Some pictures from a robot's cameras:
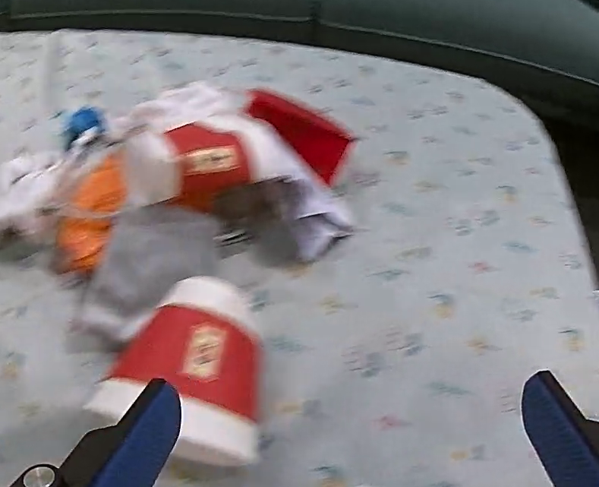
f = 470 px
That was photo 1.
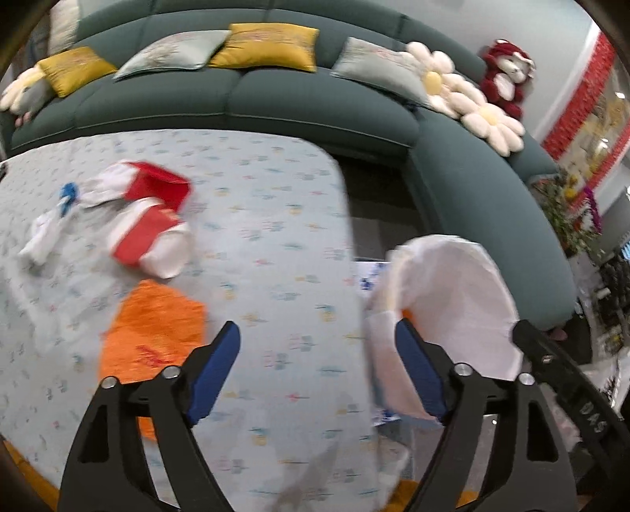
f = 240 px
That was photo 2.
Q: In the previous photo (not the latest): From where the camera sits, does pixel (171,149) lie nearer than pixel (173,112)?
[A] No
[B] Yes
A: [B]
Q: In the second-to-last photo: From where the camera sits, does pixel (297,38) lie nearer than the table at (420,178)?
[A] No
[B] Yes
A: [A]
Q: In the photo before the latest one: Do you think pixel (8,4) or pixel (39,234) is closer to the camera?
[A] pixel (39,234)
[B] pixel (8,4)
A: [A]
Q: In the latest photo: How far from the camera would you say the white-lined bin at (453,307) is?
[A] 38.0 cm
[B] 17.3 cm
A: [A]
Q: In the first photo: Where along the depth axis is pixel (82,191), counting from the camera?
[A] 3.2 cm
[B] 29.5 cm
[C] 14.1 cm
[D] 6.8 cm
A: [B]
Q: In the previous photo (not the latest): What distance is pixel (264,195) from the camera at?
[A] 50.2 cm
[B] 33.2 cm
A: [B]
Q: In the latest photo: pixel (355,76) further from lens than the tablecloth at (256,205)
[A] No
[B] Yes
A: [B]
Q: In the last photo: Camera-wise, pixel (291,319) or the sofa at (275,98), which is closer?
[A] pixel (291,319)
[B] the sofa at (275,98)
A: [A]
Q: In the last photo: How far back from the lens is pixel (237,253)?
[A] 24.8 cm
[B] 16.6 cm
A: [A]
